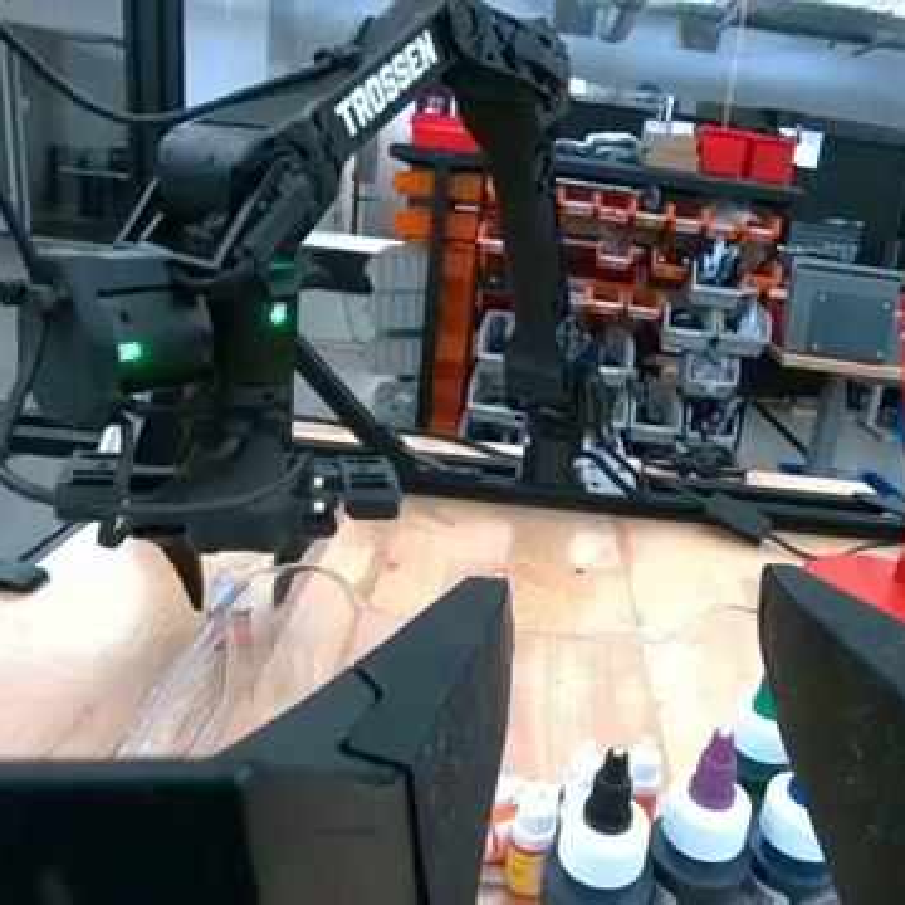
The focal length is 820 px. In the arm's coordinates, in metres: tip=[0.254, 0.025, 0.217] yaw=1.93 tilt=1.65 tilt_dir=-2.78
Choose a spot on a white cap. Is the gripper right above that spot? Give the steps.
White cap: pixel (783, 833)
Spot straight below the gripper: below the picture
Gap right in the picture ≈ 0.078 m
Gap up in the picture ≈ 0.125 m
Picture right, in the arm's axes = (cos(yaw), sin(yaw)) = (cos(1.93), sin(1.93)) = (-0.352, 0.936)
Picture up, in the arm's axes = (-sin(yaw), cos(yaw)) = (-0.936, -0.352)
Move = gap right × picture right + gap up × picture up = 0.078 × (-0.352, 0.936) + 0.125 × (-0.936, -0.352) = (-0.144, 0.029) m
Goal = tip + move = (0.254, 0.025) + (-0.144, 0.029) = (0.110, 0.054) m
Length of the move = √((-0.144)² + 0.029²) = 0.147 m
Lined up (within 0.02 m)? 0.147 ≥ 0.02, so no
